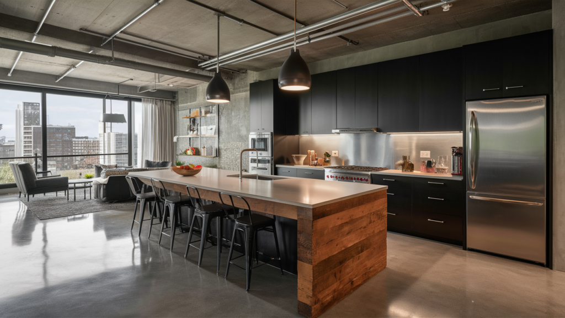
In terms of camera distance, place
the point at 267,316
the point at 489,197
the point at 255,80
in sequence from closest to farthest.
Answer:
the point at 267,316, the point at 489,197, the point at 255,80

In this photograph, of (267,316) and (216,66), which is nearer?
(267,316)

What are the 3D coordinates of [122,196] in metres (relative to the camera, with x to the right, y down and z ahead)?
(-3.78, 0.89, 7.35)

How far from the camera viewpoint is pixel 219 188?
3273 millimetres

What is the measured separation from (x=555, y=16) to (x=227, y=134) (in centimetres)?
698

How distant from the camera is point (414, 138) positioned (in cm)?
525

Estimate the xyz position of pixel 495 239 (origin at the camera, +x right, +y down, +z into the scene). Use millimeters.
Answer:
(2656, 1009, 3879)

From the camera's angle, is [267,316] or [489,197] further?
[489,197]

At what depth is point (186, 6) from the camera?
13.6 feet

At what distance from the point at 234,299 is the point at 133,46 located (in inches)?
199

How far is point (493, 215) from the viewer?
12.7 feet

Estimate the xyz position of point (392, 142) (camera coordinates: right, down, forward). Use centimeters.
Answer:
(193, -30, 548)

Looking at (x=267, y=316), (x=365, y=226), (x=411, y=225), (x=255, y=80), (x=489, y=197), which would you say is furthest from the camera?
(x=255, y=80)

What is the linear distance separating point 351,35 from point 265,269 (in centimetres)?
381

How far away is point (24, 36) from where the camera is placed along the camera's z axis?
487 centimetres

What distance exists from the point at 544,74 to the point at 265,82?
4.73 m

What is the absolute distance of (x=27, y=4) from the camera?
4.11 m

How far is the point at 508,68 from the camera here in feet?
12.4

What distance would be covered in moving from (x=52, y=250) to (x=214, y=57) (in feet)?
14.6

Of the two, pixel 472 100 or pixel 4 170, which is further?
pixel 4 170

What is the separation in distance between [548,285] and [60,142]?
1126 cm

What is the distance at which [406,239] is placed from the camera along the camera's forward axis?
4543mm

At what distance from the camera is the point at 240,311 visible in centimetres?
257
